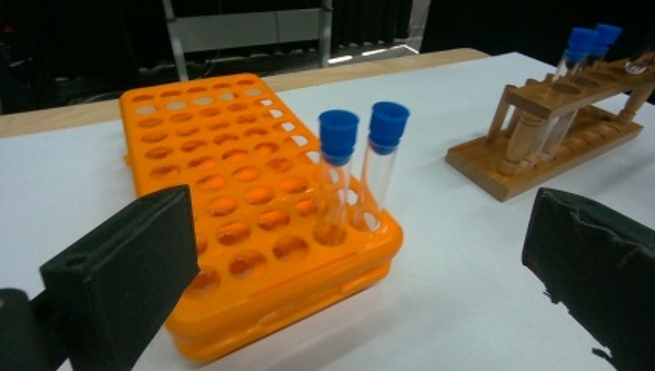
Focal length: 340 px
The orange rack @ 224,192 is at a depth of 0.198 m.
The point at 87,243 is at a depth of 0.060 m.
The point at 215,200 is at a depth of 0.195 m.
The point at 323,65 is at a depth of 1.850 m.
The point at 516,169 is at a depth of 0.279 m.
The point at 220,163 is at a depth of 0.220 m.
